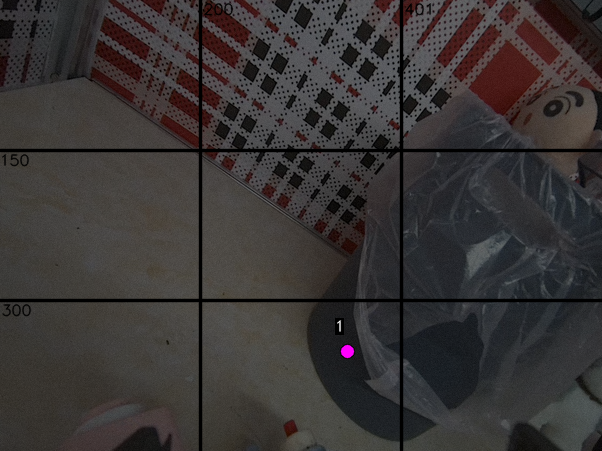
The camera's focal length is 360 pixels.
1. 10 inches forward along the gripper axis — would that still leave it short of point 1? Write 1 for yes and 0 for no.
0
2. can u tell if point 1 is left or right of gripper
Right.
